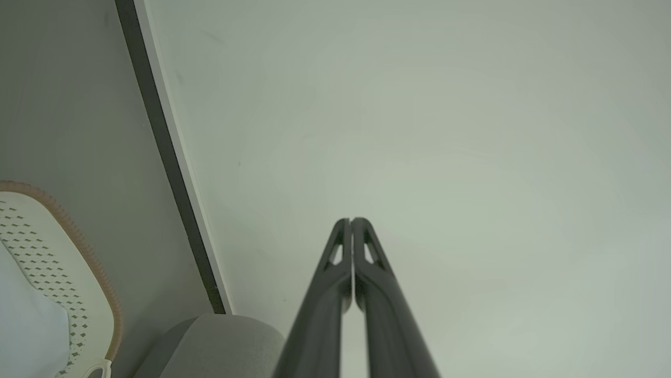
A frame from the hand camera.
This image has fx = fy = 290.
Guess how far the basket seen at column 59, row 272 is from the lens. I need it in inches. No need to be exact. Around 15 inches.
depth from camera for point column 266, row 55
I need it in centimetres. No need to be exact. Around 60 centimetres.
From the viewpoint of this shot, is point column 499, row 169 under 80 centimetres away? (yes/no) Yes.
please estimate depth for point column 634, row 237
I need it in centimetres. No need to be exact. Around 69 centimetres.
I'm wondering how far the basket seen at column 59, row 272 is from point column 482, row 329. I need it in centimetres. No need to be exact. Around 109 centimetres.
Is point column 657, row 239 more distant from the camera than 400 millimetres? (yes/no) Yes.
